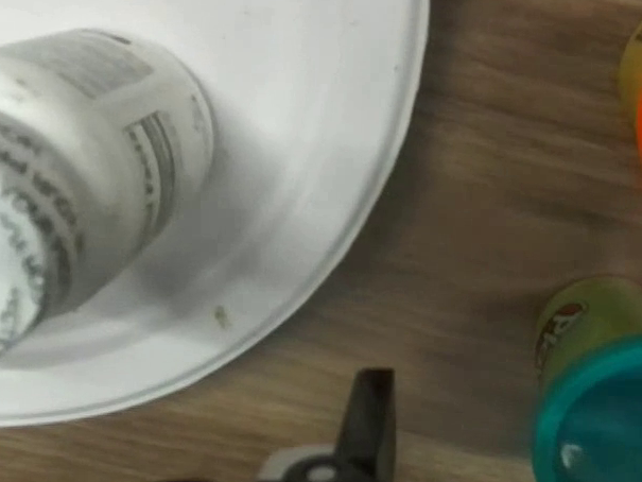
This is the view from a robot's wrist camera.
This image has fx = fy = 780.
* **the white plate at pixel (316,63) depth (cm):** 18
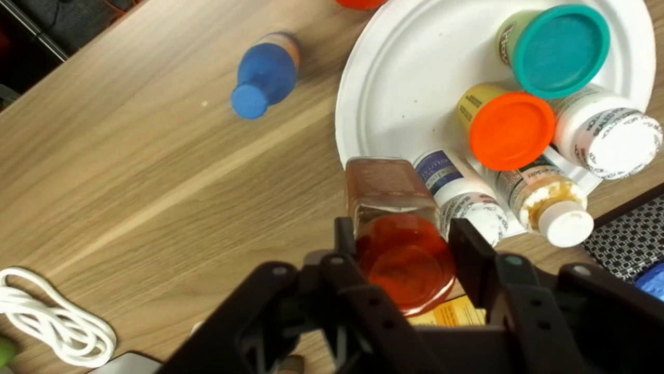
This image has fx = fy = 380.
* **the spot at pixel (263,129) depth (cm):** 30
